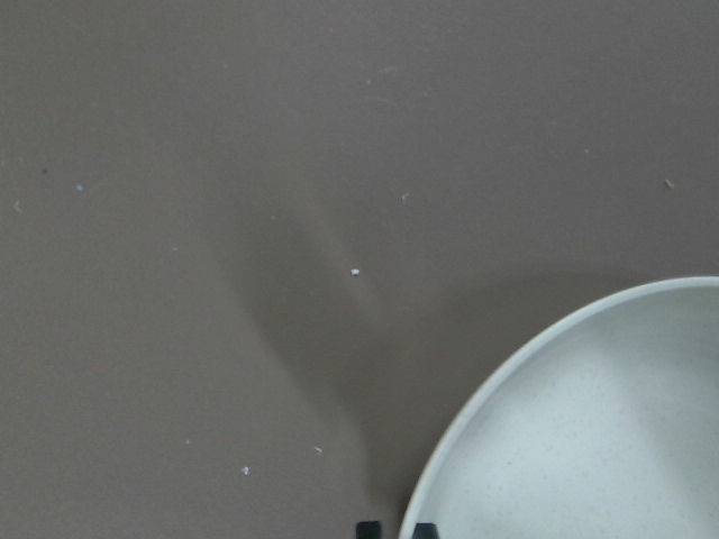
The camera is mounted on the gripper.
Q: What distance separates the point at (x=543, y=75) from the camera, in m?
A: Around 0.178 meters
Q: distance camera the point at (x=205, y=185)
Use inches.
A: Around 6.3 inches
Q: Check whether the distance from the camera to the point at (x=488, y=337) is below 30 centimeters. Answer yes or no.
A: Yes
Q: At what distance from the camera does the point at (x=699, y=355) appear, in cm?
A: Around 17.1 centimeters
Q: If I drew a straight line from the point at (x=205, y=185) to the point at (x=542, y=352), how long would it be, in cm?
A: Around 11.9 centimeters
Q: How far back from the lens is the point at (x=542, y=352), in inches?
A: Around 6.6 inches
